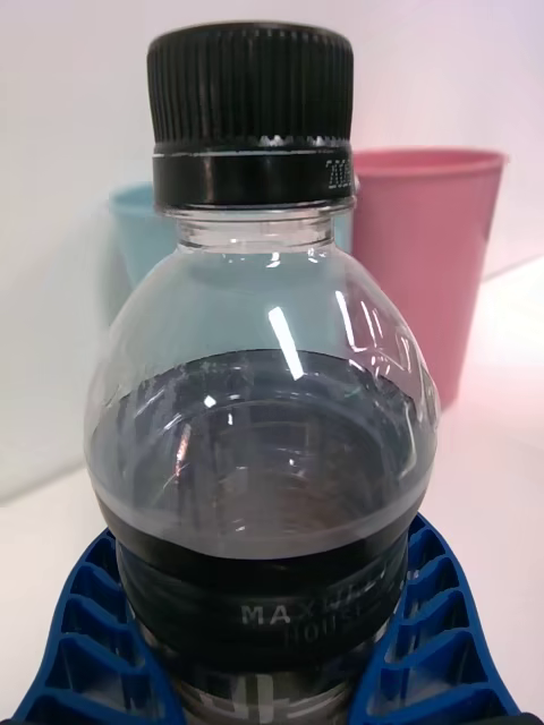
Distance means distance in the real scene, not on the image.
From the point at [33, 207] to the point at [441, 151] it is 36.1 centimeters.
The segment joining the point at [442, 68] and the point at [68, 403] has a length of 50.3 centimeters.
Comparing how far the point at [33, 207] and the point at [442, 68] are from the camera, the farther is the point at [442, 68].
The z-distance from the camera to the point at [449, 461] is 37.1 centimeters.
The estimated distance from the point at [467, 556] to the point at [515, 138] is 56.9 centimeters.
The range from the camera to the point at [467, 556] is 29.0 centimeters.
